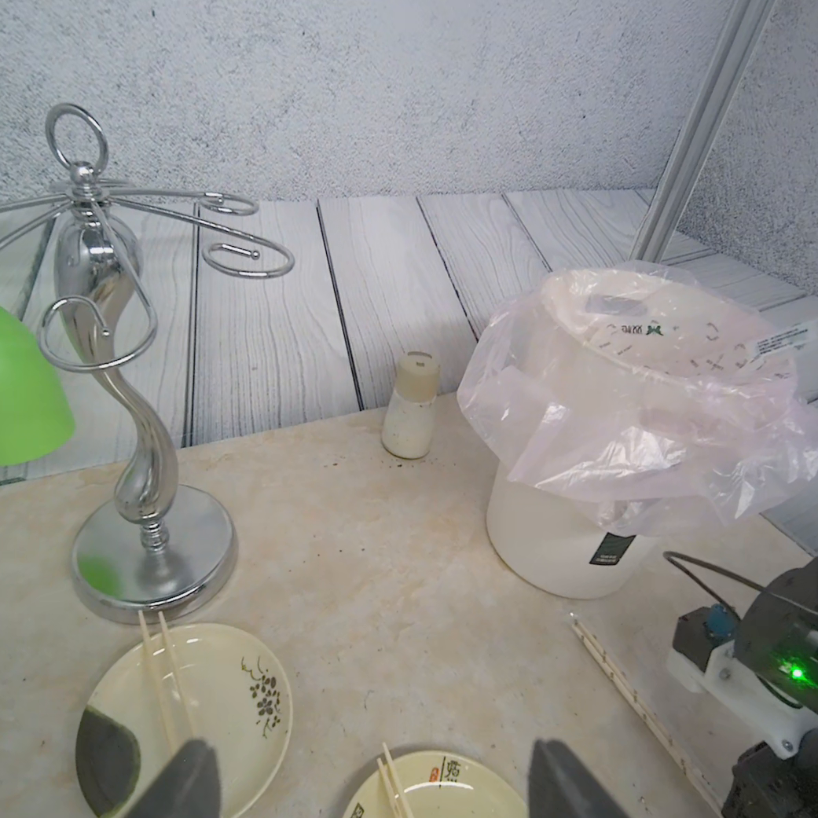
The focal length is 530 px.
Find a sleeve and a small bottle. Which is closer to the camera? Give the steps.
Sleeve: at (636, 698), depth ≈ 44.5 cm
Small bottle: at (411, 404), depth ≈ 60.3 cm
Compare the depths: 44.5 < 60.3
Closer to the camera: sleeve
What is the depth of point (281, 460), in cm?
61.0
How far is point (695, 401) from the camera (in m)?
0.351
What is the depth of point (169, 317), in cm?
55.0
